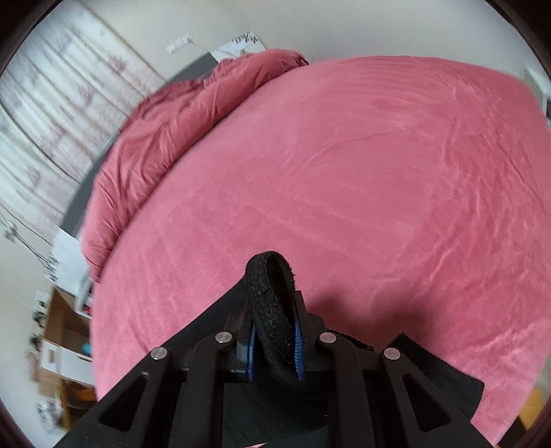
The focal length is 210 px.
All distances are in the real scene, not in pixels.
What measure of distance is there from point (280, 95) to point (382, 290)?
73.2 centimetres

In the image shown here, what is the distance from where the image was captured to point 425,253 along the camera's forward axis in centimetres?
18.6

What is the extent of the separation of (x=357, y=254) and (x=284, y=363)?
179 millimetres

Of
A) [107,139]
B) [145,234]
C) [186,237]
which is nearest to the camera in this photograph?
[186,237]

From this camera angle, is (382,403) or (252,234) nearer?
(382,403)

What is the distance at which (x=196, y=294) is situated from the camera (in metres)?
0.34

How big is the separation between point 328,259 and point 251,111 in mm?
681

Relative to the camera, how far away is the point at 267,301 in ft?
0.31

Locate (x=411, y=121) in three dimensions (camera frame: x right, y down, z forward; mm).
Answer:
(252, -217, 280)

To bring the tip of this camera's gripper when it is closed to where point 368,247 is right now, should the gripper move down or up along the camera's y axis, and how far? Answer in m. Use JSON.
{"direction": "up", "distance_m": 0.029}

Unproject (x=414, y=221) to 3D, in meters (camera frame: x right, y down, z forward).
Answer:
(0.167, -0.023, 0.209)

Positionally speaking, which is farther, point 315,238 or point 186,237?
point 186,237

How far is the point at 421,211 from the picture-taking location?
20.9 centimetres

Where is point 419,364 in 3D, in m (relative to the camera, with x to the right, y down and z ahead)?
(0.116, 0.098, 0.117)

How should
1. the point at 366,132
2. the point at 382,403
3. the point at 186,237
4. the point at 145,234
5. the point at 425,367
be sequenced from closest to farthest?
the point at 382,403, the point at 425,367, the point at 366,132, the point at 186,237, the point at 145,234

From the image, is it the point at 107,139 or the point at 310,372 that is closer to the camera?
the point at 310,372

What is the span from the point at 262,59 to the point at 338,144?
932 mm

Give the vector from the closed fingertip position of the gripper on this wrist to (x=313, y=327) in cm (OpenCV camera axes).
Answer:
(1.6, -0.1, -4.7)

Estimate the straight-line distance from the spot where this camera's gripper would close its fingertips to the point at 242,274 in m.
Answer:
0.18

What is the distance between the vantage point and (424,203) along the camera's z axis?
210 millimetres

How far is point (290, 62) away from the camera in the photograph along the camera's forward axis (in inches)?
34.22

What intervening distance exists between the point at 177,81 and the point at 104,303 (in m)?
1.62

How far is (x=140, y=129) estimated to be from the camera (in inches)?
34.94

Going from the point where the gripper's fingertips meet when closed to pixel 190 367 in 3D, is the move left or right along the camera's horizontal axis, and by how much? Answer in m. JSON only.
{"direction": "left", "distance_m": 0.028}

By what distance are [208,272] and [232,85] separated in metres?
0.90

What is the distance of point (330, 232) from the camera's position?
0.26 m

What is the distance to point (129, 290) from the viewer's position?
49.7 centimetres
